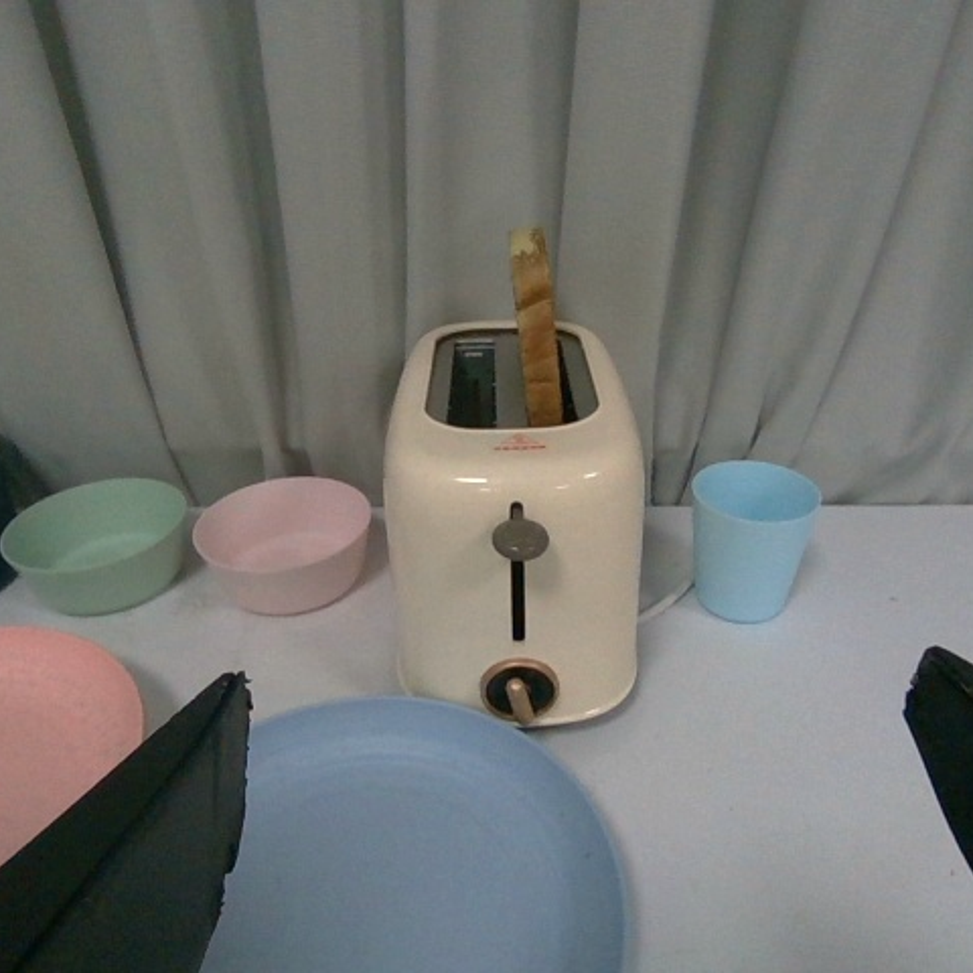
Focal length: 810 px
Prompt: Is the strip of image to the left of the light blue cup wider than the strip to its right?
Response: yes

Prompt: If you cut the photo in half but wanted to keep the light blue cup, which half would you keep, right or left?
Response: right

